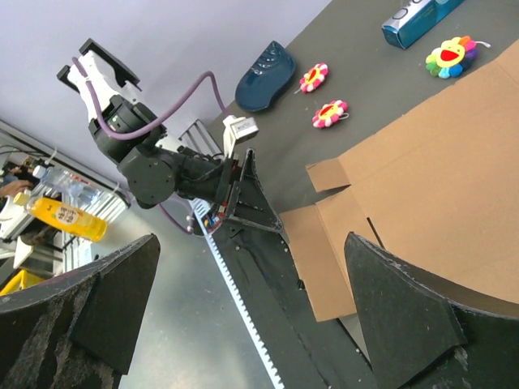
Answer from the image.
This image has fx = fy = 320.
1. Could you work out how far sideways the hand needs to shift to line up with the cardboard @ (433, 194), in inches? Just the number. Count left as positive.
-9.6
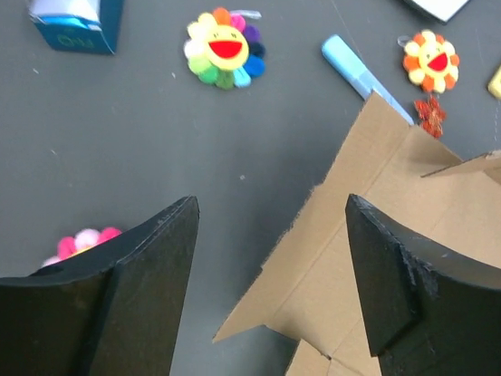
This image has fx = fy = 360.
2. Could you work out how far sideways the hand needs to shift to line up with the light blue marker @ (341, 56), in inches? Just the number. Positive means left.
-2.6
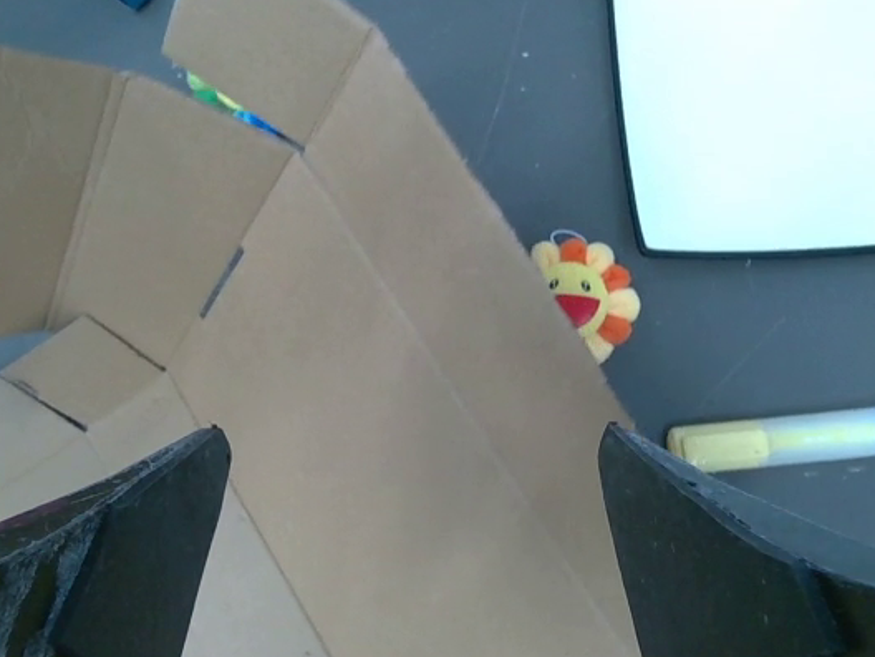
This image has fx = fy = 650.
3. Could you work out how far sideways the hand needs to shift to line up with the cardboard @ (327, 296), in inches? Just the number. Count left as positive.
+1.4
